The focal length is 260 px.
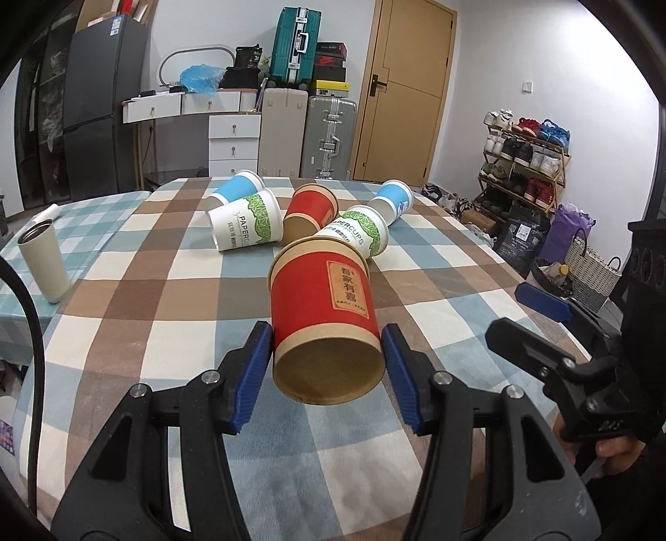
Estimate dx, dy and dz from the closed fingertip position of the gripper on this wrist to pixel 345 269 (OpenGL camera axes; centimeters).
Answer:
(0.9, 3.4, -0.5)

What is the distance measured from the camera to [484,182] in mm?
2085

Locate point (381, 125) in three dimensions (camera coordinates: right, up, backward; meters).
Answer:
(0.560, 1.481, -2.349)

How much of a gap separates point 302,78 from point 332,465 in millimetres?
2240

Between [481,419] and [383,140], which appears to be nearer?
[481,419]

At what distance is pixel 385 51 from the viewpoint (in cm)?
186.3

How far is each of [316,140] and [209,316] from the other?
1.906m

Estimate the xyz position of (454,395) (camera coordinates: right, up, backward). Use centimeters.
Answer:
(4.0, -4.0, -6.7)

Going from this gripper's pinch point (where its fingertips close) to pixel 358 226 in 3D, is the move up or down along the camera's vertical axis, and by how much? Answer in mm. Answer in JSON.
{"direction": "up", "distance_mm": 85}

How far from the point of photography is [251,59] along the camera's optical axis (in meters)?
1.361

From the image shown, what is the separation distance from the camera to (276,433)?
140 millimetres

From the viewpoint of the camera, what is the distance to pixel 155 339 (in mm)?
182

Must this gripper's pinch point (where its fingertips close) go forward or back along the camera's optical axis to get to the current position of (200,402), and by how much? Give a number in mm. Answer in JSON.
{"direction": "back", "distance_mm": 68}

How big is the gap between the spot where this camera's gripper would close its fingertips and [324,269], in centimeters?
3.4

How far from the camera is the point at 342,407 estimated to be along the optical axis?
0.166 m

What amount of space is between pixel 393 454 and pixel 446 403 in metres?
0.110

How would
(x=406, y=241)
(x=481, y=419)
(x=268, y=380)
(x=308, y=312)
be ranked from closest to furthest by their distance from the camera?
(x=481, y=419), (x=308, y=312), (x=268, y=380), (x=406, y=241)

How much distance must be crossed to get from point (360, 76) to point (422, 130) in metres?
0.945

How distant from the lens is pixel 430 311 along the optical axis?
0.271 meters

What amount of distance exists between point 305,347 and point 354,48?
2756 mm

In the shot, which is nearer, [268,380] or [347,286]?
[347,286]

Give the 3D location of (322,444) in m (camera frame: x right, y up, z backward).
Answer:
(-0.004, -0.115, -0.139)

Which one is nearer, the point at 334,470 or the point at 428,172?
the point at 334,470

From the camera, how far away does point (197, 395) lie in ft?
0.214

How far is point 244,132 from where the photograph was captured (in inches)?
61.26

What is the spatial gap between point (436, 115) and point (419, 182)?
2.884ft

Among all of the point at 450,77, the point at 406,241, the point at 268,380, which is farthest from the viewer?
the point at 450,77
